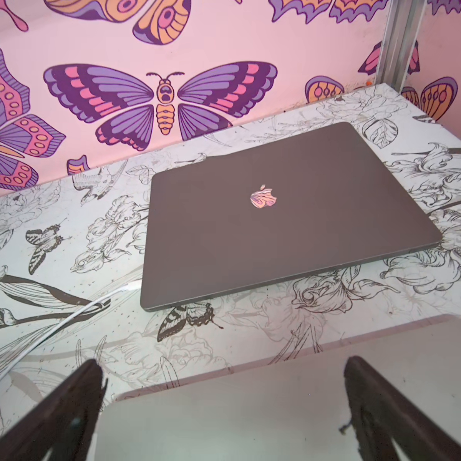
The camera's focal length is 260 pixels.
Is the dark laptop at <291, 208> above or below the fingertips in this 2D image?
In the 2D image, the dark laptop at <291, 208> is above the fingertips.

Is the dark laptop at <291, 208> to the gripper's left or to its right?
Right for the dark laptop at <291, 208>.

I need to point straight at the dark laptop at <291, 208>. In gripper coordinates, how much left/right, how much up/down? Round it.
Go 8 centimetres right and 3 centimetres down.

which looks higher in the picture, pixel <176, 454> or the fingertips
In the picture, the fingertips appear higher than pixel <176, 454>.

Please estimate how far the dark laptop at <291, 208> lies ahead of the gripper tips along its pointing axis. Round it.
Still 22 centimetres.

